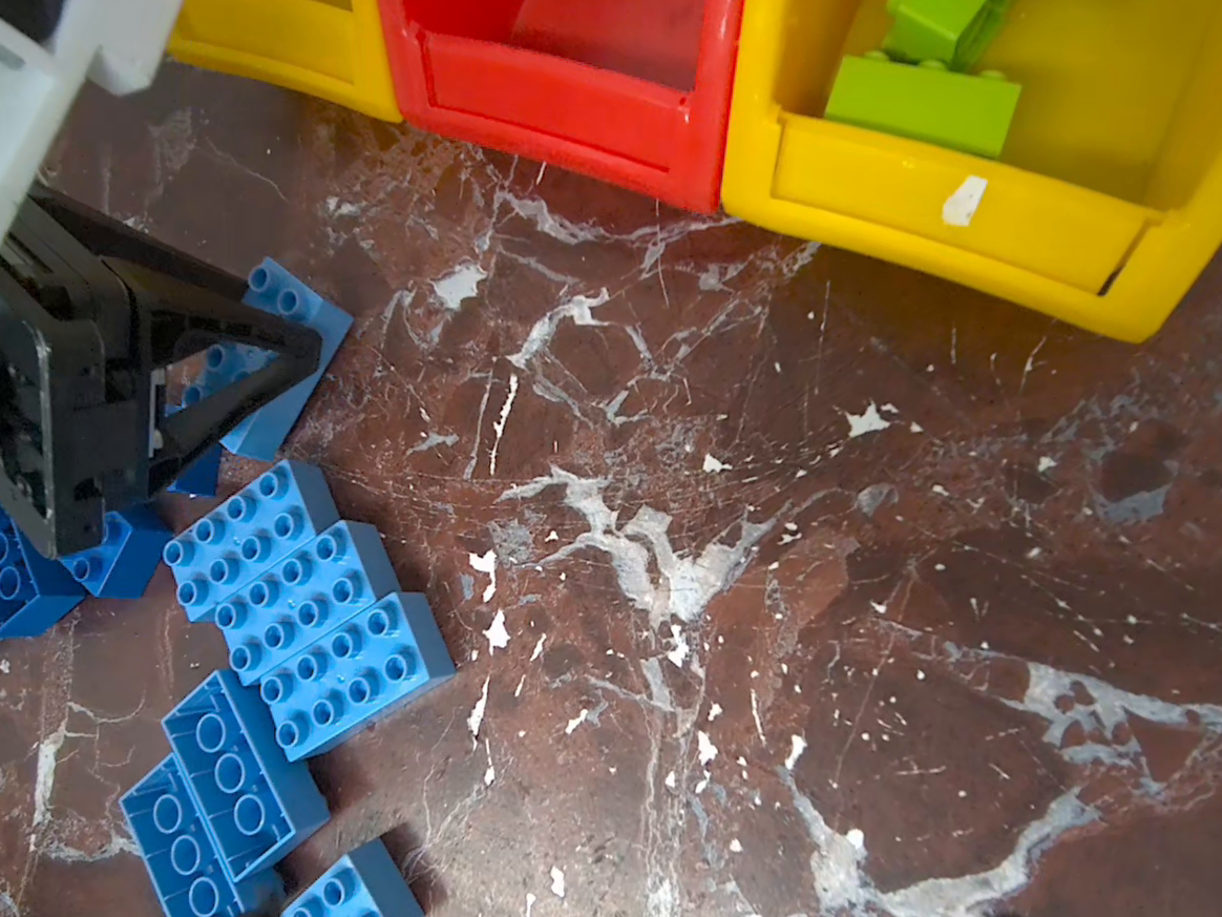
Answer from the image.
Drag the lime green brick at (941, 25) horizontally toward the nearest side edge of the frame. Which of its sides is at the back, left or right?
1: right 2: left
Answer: 2
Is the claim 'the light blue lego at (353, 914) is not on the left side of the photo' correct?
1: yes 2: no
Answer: 2
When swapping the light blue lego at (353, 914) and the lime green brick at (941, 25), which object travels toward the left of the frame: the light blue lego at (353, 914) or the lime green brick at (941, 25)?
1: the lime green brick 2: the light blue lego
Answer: 1
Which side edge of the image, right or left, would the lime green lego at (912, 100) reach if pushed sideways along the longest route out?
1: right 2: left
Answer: 2
